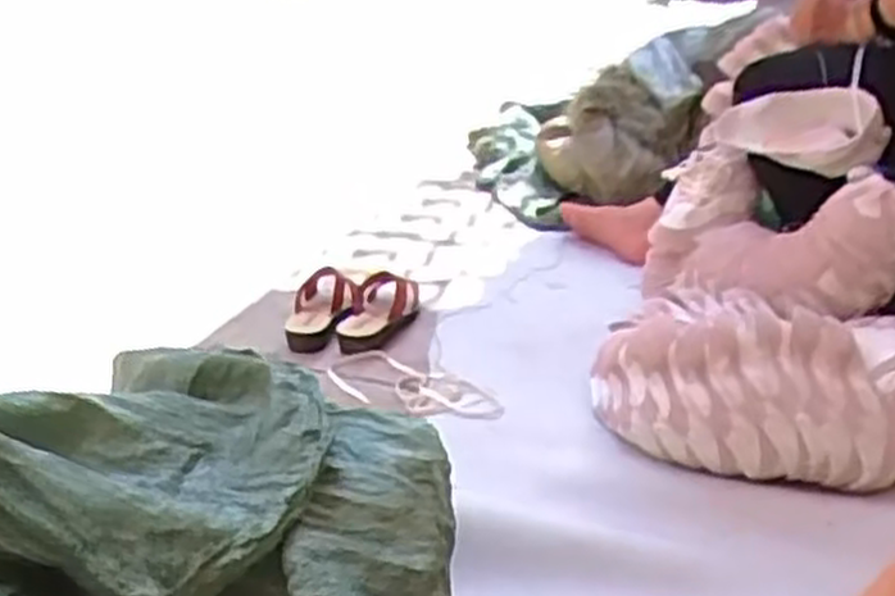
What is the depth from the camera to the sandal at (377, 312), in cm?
155.7
